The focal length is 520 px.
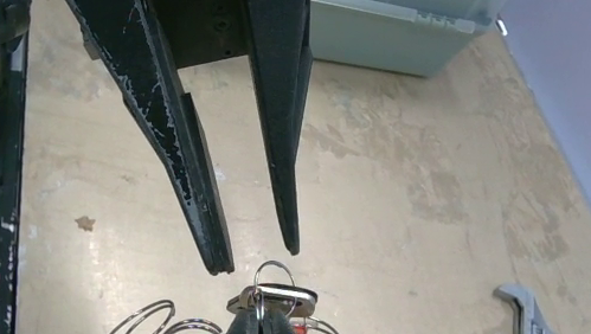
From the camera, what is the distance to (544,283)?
60.8cm

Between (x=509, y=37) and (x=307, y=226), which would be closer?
(x=307, y=226)

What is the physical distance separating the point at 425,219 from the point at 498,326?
13.7 cm

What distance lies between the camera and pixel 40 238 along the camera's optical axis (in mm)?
416

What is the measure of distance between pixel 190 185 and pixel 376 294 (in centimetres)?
40.3

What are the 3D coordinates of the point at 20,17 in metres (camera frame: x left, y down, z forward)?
(0.209, -0.114, 0.388)

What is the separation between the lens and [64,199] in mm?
443

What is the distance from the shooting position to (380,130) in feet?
2.117

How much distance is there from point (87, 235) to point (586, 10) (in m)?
0.755

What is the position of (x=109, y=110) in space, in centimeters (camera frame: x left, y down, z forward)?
(18.7, -5.6, 51.2)

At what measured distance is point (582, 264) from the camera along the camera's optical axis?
2.142 ft

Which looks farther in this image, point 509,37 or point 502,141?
point 509,37

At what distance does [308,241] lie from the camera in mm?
516

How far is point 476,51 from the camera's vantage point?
0.831 metres

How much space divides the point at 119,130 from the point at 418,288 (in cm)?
34.5

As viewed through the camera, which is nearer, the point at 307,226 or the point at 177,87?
the point at 177,87

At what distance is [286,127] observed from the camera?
0.140m
